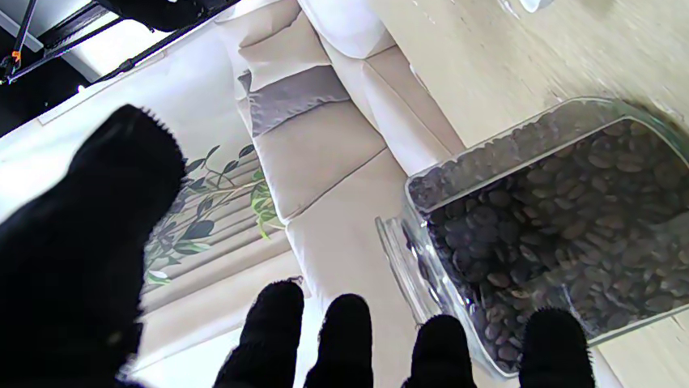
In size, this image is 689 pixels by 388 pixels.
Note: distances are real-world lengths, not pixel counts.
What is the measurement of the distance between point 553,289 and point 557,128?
8.1 centimetres

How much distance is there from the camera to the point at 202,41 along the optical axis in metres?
1.01

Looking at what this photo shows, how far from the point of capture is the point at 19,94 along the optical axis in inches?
111.10

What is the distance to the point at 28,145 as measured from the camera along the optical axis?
3.563 feet

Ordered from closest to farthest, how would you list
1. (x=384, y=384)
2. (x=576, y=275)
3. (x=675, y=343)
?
(x=576, y=275), (x=675, y=343), (x=384, y=384)

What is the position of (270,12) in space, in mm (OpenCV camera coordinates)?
(-166, -408, 980)

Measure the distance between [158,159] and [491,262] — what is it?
0.530 ft

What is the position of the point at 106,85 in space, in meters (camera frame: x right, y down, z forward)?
(-0.595, -0.271, 1.074)

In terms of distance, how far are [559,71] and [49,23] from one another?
302.1 cm

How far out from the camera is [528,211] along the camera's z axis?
20.0 cm

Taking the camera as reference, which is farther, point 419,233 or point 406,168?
point 406,168

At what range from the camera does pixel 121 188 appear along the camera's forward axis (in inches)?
2.56

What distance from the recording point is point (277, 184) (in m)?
0.73

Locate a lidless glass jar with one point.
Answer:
[578, 223]

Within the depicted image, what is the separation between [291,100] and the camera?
851 mm

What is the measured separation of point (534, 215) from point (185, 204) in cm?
67.9

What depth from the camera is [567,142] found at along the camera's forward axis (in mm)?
209

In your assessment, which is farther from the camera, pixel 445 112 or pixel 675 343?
pixel 445 112
